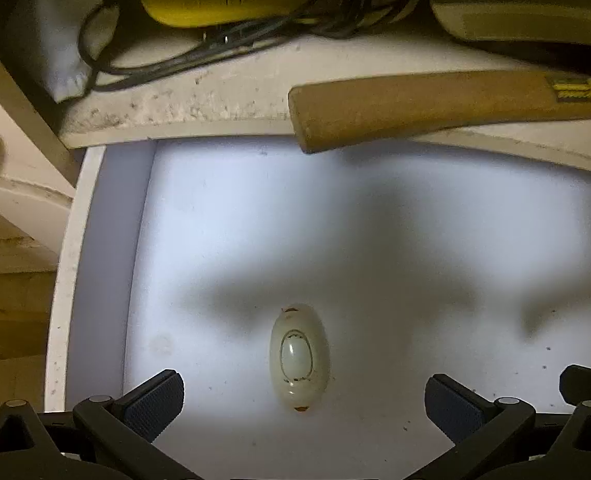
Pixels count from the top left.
From where this photo was taken, how far away is point (46,200)?
0.157 m

So which is further, point (335,255) or the wooden hammer handle @ (461,104)?
Point (335,255)

I want to know how far the grey box @ (544,16) is from the camera.
0.128 m

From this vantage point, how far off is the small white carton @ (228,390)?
Small white carton not visible

i need the depth for point (538,91)
0.129 m

Where in the image can you see the white open drawer?
(98,290)

